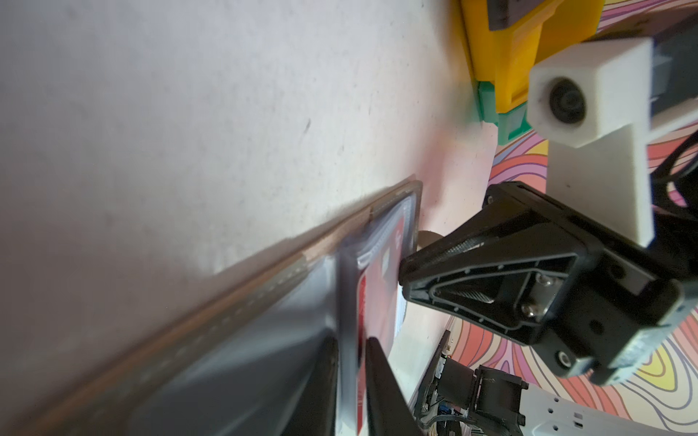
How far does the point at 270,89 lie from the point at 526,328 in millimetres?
166

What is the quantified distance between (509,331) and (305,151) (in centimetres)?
14.7

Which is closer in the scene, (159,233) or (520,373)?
(159,233)

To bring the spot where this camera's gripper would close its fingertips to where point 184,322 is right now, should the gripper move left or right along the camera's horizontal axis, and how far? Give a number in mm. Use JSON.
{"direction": "left", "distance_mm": 34}

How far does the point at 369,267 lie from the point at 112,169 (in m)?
0.07

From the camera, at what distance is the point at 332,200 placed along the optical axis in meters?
0.08

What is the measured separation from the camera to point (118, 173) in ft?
0.12

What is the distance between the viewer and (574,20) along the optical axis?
194mm

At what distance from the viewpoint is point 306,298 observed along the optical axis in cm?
7.6

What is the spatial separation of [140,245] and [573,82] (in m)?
0.14

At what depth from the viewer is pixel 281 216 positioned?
0.06 meters

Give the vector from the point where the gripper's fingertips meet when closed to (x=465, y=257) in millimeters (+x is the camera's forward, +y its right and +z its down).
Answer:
(30, 59, -30)

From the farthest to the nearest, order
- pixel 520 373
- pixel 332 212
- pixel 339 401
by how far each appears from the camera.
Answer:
pixel 520 373 → pixel 339 401 → pixel 332 212

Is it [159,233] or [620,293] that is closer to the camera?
[159,233]

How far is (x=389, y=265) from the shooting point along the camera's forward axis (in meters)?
0.11

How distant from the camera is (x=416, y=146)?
0.461 ft

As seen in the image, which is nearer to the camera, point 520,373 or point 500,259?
point 500,259

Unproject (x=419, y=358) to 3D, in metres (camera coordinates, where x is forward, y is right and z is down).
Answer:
(0.318, 0.089, 0.176)

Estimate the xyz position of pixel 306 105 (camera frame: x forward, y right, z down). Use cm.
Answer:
(6.0, -1.1, -2.5)

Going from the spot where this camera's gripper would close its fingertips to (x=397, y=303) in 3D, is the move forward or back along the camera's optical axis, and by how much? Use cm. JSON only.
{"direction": "forward", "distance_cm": 5.1}

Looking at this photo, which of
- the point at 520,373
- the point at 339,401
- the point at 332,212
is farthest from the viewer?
the point at 520,373

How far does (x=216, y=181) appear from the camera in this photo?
0.158ft

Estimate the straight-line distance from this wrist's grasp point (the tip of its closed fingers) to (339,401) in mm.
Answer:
28

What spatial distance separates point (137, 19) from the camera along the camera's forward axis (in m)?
0.03

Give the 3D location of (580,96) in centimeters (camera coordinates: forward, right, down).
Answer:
(9.7, 9.1, -4.4)

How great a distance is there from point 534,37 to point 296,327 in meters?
0.19

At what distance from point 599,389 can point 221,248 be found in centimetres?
86.6
